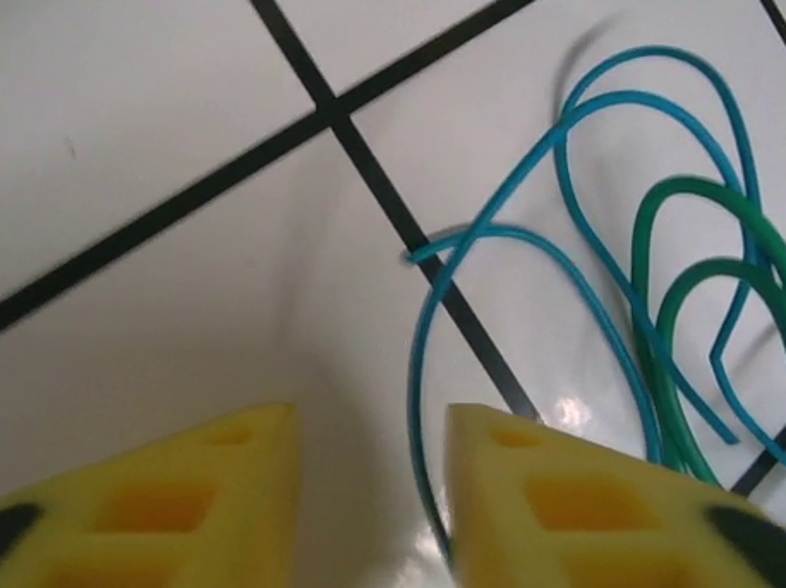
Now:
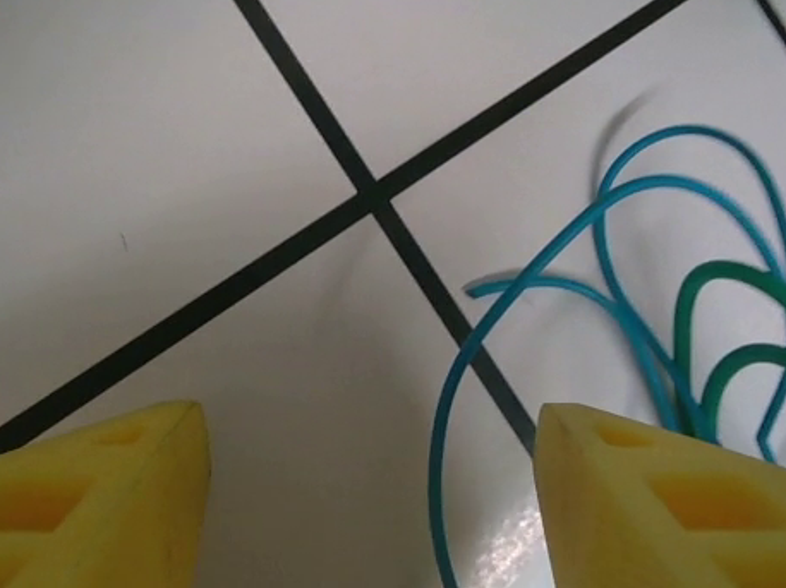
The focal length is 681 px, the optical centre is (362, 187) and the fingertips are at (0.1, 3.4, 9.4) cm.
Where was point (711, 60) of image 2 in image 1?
out of view
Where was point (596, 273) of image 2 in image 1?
[557, 198]
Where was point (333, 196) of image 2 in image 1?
[291, 110]
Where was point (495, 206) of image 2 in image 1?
[456, 124]
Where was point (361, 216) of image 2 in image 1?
[319, 131]
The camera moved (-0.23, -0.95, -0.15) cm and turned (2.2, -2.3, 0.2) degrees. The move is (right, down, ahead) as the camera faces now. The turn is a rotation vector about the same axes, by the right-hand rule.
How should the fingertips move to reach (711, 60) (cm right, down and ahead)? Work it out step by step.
Same point in image 1: out of view, so can't triangulate
Depth by eye ≈ 13.9 cm
Right of the camera = (x - centre x) · depth / focal length = (711 - 362) · 13.9 / 681 = 7.1 cm
Down from the camera = (y - centre y) · depth / focal length = (60 - 187) · 13.9 / 681 = -2.6 cm
Offset = (right, down, depth) - fingertips = (7.1, -2.6, 13.9) - (0.1, 3.4, 9.4) = (7.0, -6.0, 4.5) cm
Between the fingers? no
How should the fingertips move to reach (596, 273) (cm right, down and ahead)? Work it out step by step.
Same point in image 1: (557, 198)
Lens distortion: small
Corrected for the turn = (557, 198) rotated by (-2.2, 2.3, -0.2) degrees = (587, 224)
Disparity in y = 224 - 273 = -49 px
Pixels from centre = 224 - 187 = 37 px
Depth = (focal length · move down - pixels from centre · move ahead) / disparity = (681 · (-0.95) - 37 · (-0.15)) / (-49) = (-646.95 - (-5.55)) / (-49) = -641.4 / (-49) = 13.1 cm
Right of the camera = (x - centre x) · depth / focal length = (596 - 362) · 13.1 / 681 = 4.5 cm
Down from the camera = (y - centre y) · depth / focal length = (273 - 187) · 13.1 / 681 = 1.7 cm
Offset = (right, down, depth) - fingertips = (4.5, 1.7, 13.1) - (0.1, 3.4, 9.4) = (4.4, -1.7, 3.7) cm
Between the fingers? no
